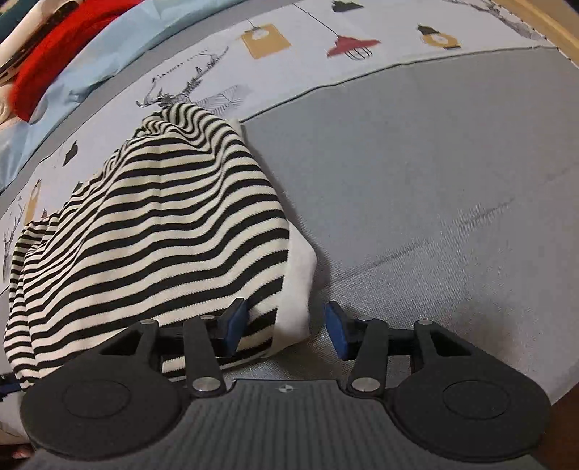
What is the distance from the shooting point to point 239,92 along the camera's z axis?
11.95 inches

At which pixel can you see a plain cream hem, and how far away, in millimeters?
(299,286), 151 millimeters

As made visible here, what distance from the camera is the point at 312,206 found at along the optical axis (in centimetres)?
22.4

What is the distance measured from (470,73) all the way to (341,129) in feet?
0.66

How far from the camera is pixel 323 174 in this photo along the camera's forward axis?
23.1cm

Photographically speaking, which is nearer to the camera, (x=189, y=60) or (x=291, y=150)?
(x=291, y=150)

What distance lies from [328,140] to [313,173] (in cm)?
3.9

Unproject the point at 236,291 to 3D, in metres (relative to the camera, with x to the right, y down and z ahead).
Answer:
(-0.030, 0.028, 0.157)

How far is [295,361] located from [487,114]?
1.005 ft

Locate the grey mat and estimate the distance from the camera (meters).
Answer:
(435,199), 0.196 meters

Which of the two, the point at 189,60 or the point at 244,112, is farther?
the point at 189,60

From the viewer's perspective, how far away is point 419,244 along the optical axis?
0.621 feet

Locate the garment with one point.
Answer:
[156, 232]

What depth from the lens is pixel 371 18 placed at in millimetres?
302

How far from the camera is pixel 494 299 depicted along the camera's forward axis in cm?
15.8

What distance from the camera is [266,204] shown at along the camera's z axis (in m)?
0.17

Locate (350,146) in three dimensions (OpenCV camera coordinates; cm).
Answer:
(5.8, -8.9, 23.3)

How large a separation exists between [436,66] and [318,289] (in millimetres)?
298

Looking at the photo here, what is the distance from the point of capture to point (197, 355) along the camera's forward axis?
6.9 centimetres

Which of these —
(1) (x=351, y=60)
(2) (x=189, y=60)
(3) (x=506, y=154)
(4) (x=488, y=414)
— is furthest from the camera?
(2) (x=189, y=60)
